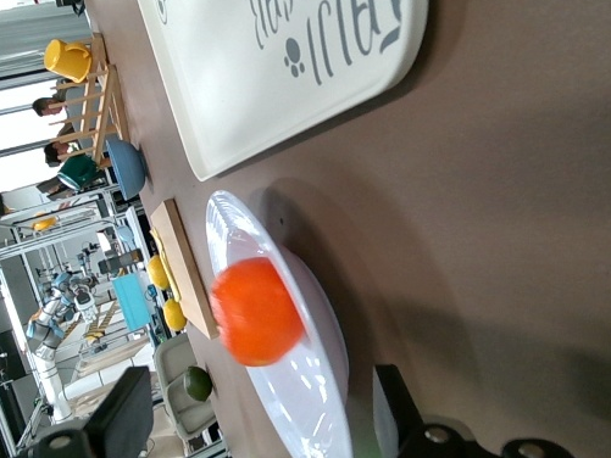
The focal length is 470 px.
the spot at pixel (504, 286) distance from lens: 158 millimeters.
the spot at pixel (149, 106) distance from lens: 697 millimeters.
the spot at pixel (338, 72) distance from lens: 200 millimeters.
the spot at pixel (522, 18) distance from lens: 120 millimeters.
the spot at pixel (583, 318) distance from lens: 134 millimeters.
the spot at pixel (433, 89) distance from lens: 157 millimeters.
